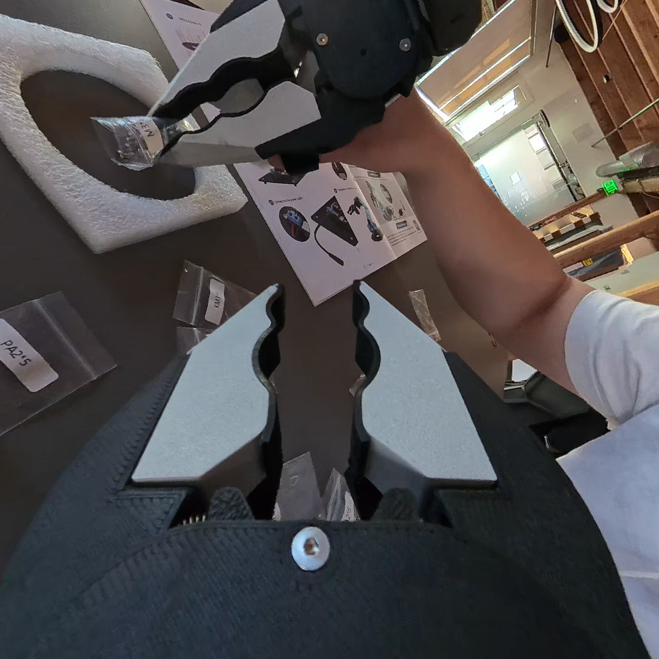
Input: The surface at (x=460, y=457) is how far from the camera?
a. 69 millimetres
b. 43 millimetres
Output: a
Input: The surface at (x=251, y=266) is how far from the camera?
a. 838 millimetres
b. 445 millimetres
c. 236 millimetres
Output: c
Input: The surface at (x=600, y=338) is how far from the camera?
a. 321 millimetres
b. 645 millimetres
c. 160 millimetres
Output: a
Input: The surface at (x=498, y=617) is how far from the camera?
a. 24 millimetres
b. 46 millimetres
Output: b
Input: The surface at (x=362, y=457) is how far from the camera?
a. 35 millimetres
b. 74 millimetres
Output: b
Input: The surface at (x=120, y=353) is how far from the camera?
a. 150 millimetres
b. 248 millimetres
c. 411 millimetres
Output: a
